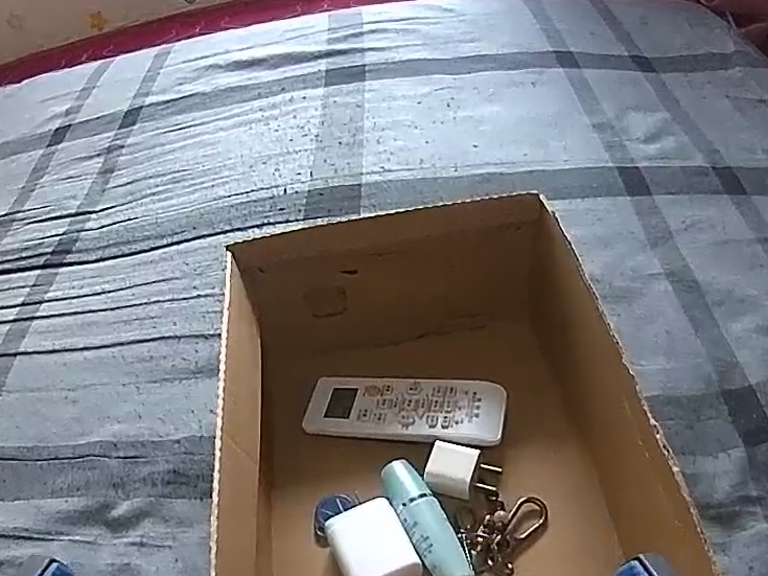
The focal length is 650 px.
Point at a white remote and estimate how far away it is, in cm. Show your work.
Pixel: (404, 410)
Endpoints: (305, 412), (506, 417)
Size in pixels = sqrt((506 - 305)^2 + (417 - 412)^2) = 201 px
Actual size ≈ 13.7 cm
Distance from the camera = focal length * actual size / size in pixels = 650 * 13.7 / 201 = 44.3 cm
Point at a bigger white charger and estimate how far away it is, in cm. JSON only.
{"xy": [375, 548], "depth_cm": 35.7}
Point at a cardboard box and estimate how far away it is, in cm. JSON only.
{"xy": [237, 490], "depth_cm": 32.1}
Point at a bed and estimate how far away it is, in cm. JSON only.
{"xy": [457, 156], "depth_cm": 65.4}
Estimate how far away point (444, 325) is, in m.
0.483
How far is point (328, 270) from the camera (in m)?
0.441
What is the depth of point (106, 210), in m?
0.698
